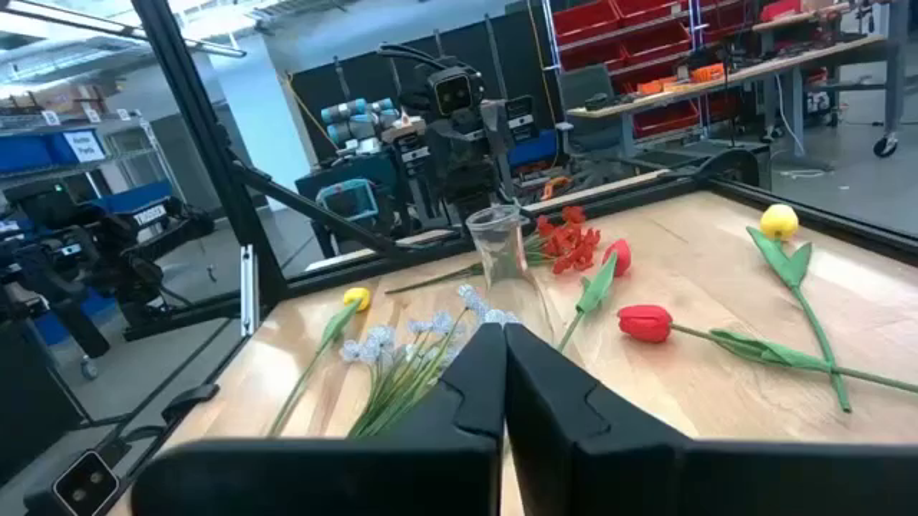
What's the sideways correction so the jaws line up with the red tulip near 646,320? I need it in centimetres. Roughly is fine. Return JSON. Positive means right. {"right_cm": 15}
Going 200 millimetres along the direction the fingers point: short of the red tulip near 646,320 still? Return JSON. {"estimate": true}
